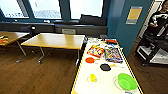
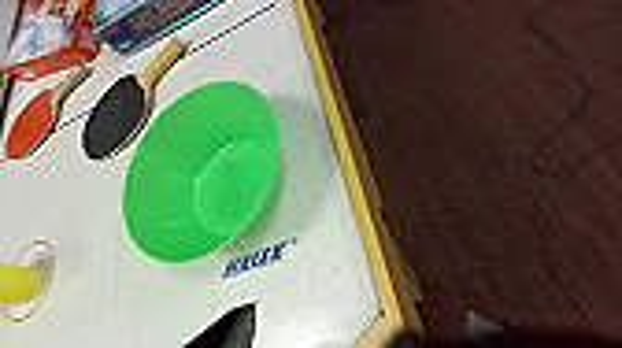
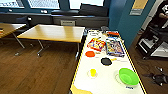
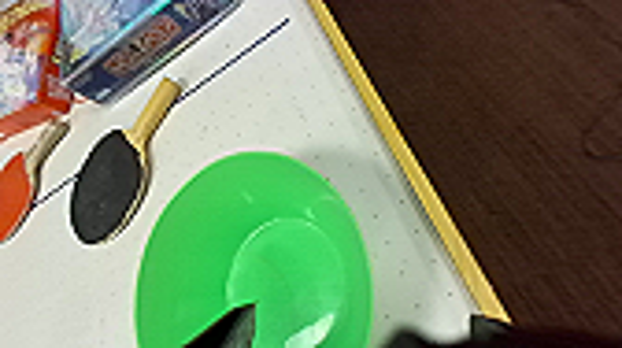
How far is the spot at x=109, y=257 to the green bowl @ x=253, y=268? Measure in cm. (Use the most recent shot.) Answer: around 21.7 cm
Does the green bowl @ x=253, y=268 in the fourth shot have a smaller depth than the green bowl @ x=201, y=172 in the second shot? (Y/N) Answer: Y
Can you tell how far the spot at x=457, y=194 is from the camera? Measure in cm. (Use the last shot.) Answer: around 95.9 cm
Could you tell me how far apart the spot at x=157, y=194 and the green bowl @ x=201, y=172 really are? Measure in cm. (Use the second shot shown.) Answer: around 6.0 cm
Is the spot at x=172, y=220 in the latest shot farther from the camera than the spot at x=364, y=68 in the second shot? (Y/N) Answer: N
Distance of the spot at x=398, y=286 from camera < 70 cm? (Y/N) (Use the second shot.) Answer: Y
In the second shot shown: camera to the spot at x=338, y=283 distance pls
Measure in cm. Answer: around 31.3 cm
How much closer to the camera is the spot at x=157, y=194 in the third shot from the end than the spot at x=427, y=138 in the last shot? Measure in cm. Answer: 64.3 cm
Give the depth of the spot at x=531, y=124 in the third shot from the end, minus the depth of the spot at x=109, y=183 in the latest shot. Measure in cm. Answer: 57.4 cm
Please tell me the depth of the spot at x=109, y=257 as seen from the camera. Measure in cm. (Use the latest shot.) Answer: around 40.8 cm
